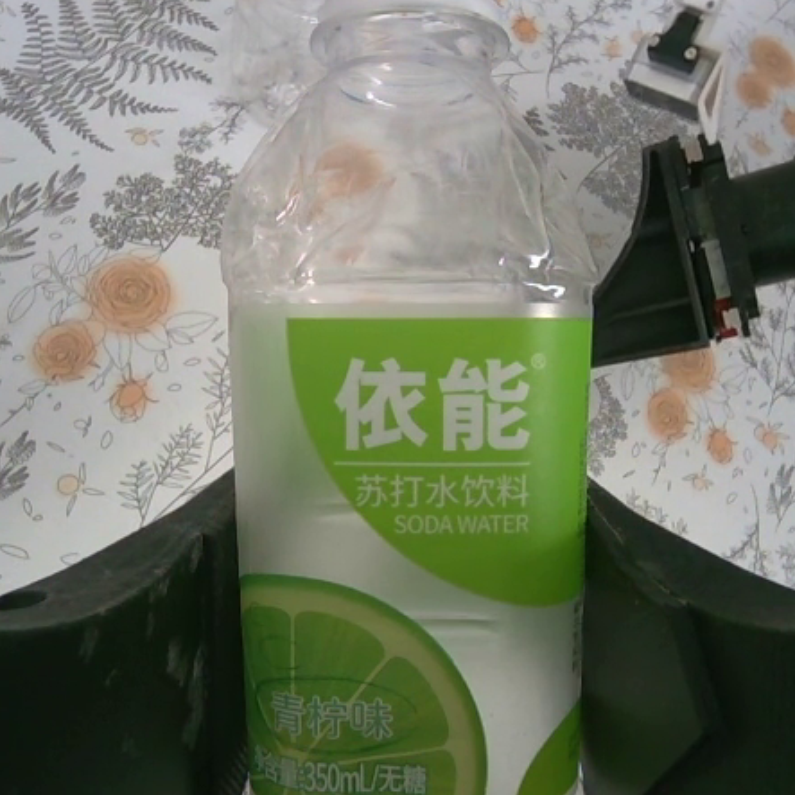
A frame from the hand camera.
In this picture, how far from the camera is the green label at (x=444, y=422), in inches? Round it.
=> Maybe 4 in.
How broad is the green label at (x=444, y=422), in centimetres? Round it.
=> Somewhere near 4 cm.
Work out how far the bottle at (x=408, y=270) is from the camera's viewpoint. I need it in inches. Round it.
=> 4 in from the camera.
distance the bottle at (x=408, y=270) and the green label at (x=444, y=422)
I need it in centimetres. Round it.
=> Best guess: 2 cm.
